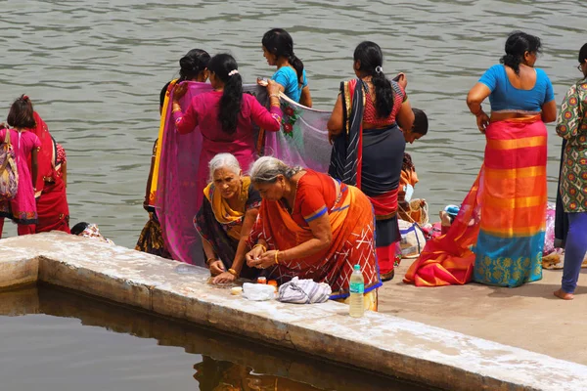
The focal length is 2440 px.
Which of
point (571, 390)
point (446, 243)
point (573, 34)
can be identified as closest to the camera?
point (571, 390)

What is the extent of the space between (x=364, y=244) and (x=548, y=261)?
3244 mm

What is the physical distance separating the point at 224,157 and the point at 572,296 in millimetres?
2532

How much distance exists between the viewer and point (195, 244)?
17156mm

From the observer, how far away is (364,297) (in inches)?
565

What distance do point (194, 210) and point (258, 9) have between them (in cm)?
2578

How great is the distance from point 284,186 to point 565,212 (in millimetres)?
2523

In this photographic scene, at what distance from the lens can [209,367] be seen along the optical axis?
1380cm

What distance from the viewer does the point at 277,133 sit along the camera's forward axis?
16.8 metres

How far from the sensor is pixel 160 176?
1706 centimetres

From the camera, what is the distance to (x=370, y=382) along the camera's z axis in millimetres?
12852

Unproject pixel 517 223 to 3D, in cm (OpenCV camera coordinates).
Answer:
(146, 18, 1597)

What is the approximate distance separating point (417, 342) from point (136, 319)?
9.27 feet

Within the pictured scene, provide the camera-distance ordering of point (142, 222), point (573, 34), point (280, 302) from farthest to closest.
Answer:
point (573, 34) → point (142, 222) → point (280, 302)

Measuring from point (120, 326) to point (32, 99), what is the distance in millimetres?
17265

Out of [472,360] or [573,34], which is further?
[573,34]

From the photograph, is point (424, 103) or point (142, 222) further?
point (424, 103)

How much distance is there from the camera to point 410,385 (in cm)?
1261

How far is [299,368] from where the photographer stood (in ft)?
44.0

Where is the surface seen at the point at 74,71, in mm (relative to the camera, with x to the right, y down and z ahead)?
(-3130, -1771, 34937)

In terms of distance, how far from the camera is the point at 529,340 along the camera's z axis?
45.2 feet

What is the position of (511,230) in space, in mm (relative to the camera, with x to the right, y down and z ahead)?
(1425, 227, 15984)

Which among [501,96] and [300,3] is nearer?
[501,96]
